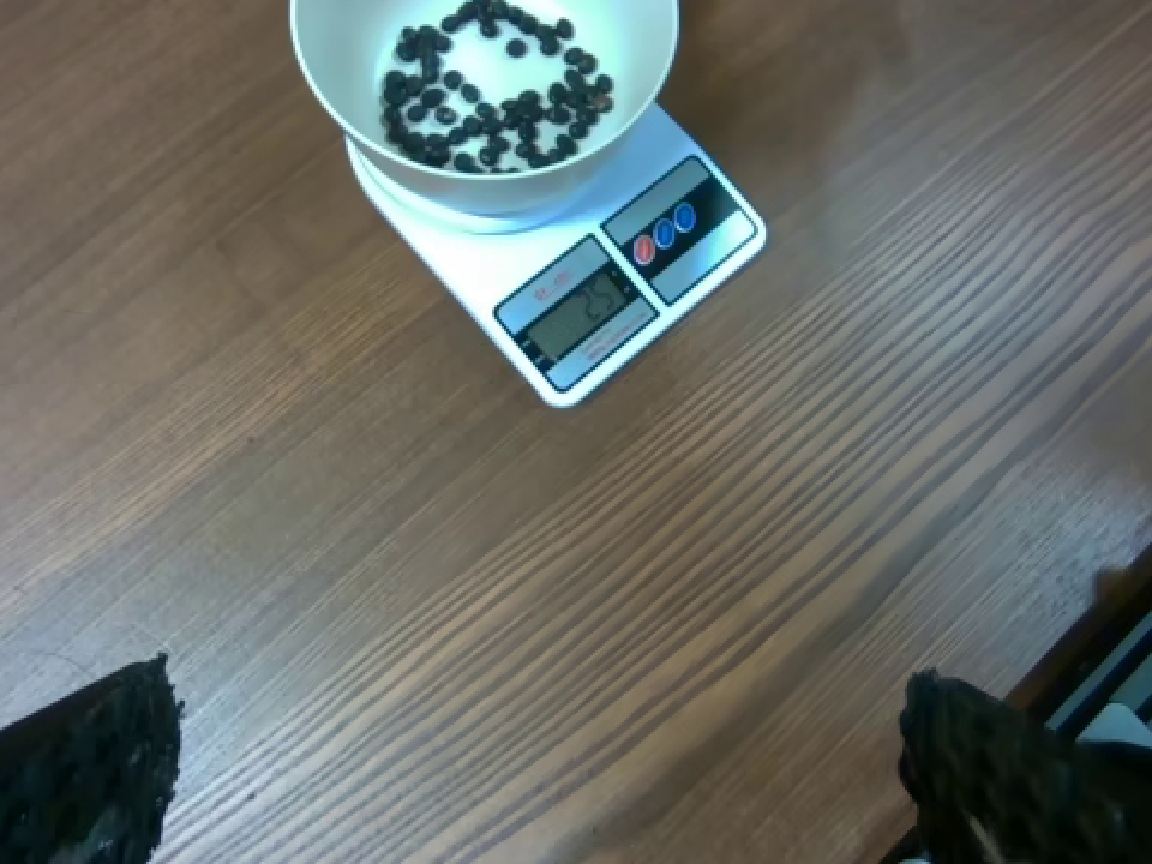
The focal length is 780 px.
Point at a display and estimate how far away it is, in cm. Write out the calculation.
Position in the image: (594, 301)
Edges: (537, 348), (616, 284)
Apparent size = √((616 - 537)² + (348 - 284)²) = 102 px
Real size ≈ 5.2 cm
Distance from the camera = focal length · real size / apparent size = 780 · 5.2 / 102 = 39.8 cm
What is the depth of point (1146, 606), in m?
0.386
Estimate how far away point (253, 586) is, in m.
0.378
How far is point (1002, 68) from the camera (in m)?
0.458
